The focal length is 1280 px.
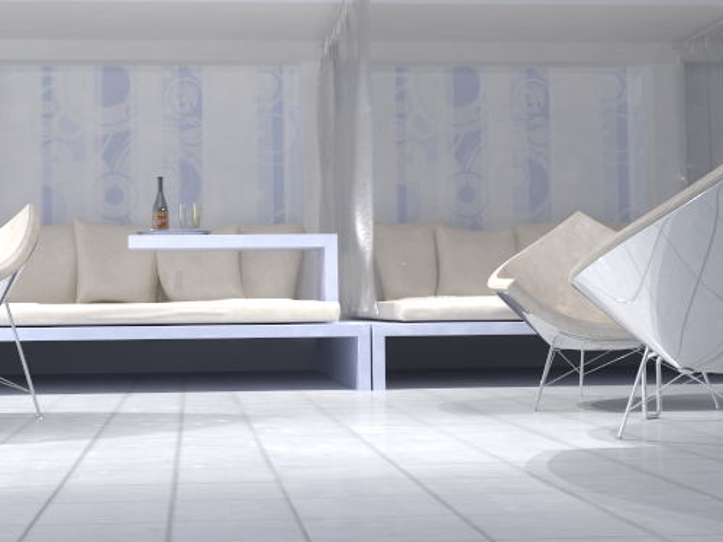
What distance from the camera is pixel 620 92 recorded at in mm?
8283

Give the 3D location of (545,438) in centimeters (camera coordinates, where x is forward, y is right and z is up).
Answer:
(368, 52, -47)

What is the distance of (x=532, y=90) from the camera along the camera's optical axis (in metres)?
8.20

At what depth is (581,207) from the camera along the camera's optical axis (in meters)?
8.23

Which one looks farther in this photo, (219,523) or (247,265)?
(247,265)

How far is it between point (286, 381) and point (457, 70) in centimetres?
264

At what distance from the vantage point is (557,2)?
7.00 m

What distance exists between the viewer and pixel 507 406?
4.84 m

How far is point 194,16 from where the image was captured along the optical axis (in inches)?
279

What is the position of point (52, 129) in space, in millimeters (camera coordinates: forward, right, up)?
(7803, -1900, 870)

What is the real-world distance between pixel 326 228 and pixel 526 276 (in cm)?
248

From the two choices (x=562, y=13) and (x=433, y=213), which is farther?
(x=433, y=213)

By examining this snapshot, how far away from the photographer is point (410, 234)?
308 inches

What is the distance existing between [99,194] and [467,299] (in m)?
2.81

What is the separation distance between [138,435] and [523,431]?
45.5 inches

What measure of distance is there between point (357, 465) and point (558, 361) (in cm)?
504

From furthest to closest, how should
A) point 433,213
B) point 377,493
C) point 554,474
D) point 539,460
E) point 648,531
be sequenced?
1. point 433,213
2. point 539,460
3. point 554,474
4. point 377,493
5. point 648,531

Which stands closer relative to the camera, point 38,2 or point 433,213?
point 38,2

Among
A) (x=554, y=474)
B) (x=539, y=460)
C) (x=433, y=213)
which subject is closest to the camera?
(x=554, y=474)

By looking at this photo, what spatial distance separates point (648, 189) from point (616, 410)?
3.85 meters

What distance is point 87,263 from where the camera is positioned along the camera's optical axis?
741cm

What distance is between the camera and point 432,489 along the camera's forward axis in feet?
8.80

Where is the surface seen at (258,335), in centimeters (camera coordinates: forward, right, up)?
(572, -46, -29)
